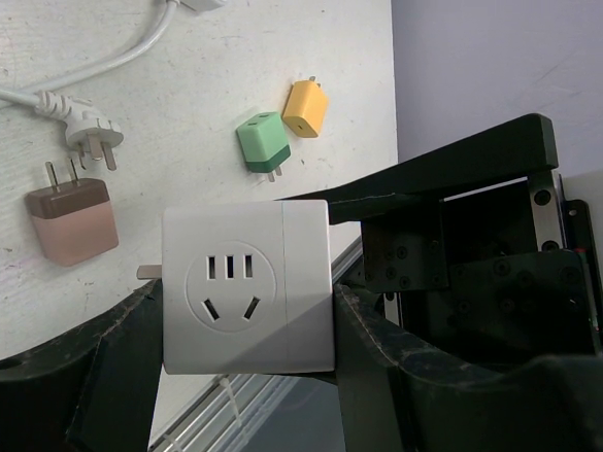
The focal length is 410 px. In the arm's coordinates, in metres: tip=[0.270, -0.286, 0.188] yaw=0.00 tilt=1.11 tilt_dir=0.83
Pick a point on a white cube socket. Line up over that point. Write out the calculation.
White cube socket: pixel (247, 285)
Going straight down, the gripper lands at: (54, 251)
Gap right in the image ≈ -0.012 m, ignoring height (the point only appears right of the landing spot because of the viewpoint)
Gap up in the image ≈ 0.006 m, ignoring height (the point only appears below the landing spot because of the viewpoint)
Image right, in the arm's axes = (cos(yaw), sin(yaw)) = (cos(0.00), sin(0.00)) = (1.000, 0.000)
Image up, in the arm's axes = (-sin(yaw), cos(yaw)) = (0.000, 1.000)
Move = gap right × image right + gap up × image up = -0.012 × (1.000, 0.000) + 0.006 × (0.000, 1.000) = (-0.012, 0.006) m
Target = tip + move = (0.270, -0.286) + (-0.012, 0.006) = (0.258, -0.280) m
Length of the move = √((-0.012)² + 0.006²) = 0.013 m
Lined up before the move (within 0.02 m)? 0.013 < 0.02, so yes
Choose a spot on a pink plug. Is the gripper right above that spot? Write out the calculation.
Pink plug: pixel (71, 218)
Going straight down, the gripper lands at: (54, 251)
Gap right in the image ≈ 0.007 m
Gap up in the image ≈ 0.019 m
Image right, in the arm's axes = (cos(yaw), sin(yaw)) = (cos(0.00), sin(0.00)) = (1.000, 0.000)
Image up, in the arm's axes = (-sin(yaw), cos(yaw)) = (0.000, 1.000)
Move = gap right × image right + gap up × image up = 0.007 × (1.000, 0.000) + 0.019 × (0.000, 1.000) = (0.007, 0.019) m
Target = tip + move = (0.270, -0.286) + (0.007, 0.019) = (0.277, -0.267) m
Length of the move = √(0.007² + 0.019²) = 0.02025 m
Lined up (within 0.02 m)? 0.02025 ≥ 0.02, so no
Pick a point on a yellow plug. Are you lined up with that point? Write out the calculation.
Yellow plug: pixel (305, 107)
Going straight down, the gripper lands at: (54, 251)
Gap right in the image ≈ 0.249 m
Gap up in the image ≈ 0.112 m
Image right, in the arm's axes = (cos(yaw), sin(yaw)) = (cos(0.00), sin(0.00)) = (1.000, 0.000)
Image up, in the arm's axes = (-sin(yaw), cos(yaw)) = (0.000, 1.000)
Move = gap right × image right + gap up × image up = 0.249 × (1.000, 0.000) + 0.112 × (0.000, 1.000) = (0.249, 0.112) m
Target = tip + move = (0.270, -0.286) + (0.249, 0.112) = (0.519, -0.174) m
Length of the move = √(0.249² + 0.112²) = 0.273 m
Lined up (within 0.02 m)? 0.273 ≥ 0.02, so no
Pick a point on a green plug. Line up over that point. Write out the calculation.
Green plug: pixel (265, 144)
Going straight down, the gripper lands at: (54, 251)
Gap right in the image ≈ 0.187 m
Gap up in the image ≈ 0.072 m
Image right, in the arm's axes = (cos(yaw), sin(yaw)) = (cos(0.00), sin(0.00)) = (1.000, 0.000)
Image up, in the arm's axes = (-sin(yaw), cos(yaw)) = (0.000, 1.000)
Move = gap right × image right + gap up × image up = 0.187 × (1.000, 0.000) + 0.072 × (0.000, 1.000) = (0.187, 0.072) m
Target = tip + move = (0.270, -0.286) + (0.187, 0.072) = (0.457, -0.214) m
Length of the move = √(0.187² + 0.072²) = 0.200 m
Lined up before the move (within 0.02 m)? 0.200 ≥ 0.02, so no
